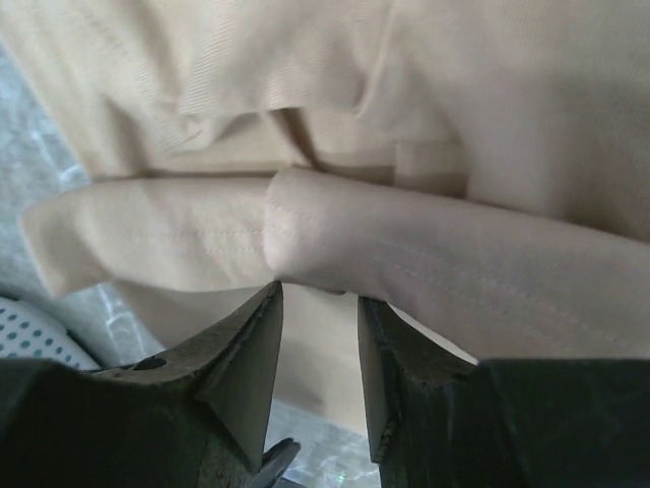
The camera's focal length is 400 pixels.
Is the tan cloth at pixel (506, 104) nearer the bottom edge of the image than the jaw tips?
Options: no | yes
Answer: no
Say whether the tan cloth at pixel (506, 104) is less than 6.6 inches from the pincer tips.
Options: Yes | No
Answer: Yes
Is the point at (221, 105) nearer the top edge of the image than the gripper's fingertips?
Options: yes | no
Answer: yes
